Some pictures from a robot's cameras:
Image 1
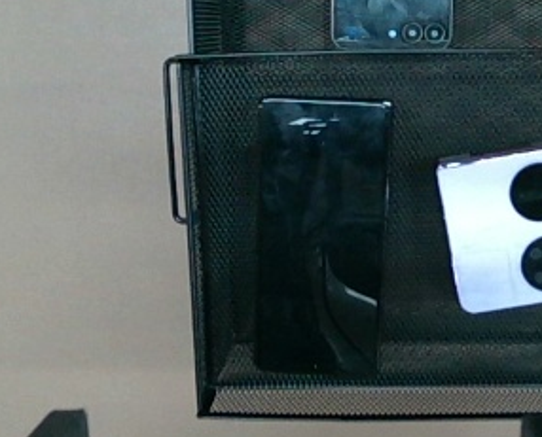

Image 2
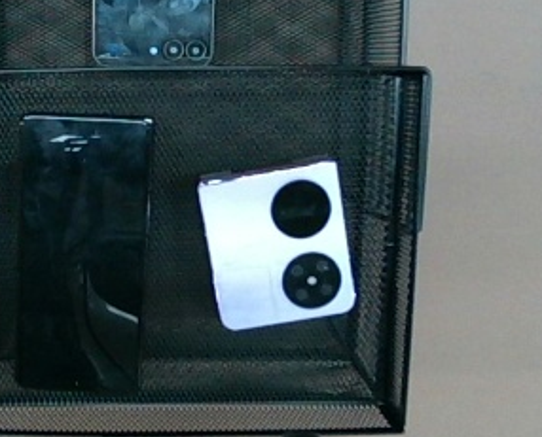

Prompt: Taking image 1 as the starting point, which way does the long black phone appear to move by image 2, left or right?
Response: Left

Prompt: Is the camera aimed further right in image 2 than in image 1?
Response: Yes

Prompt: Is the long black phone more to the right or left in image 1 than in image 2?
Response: Right

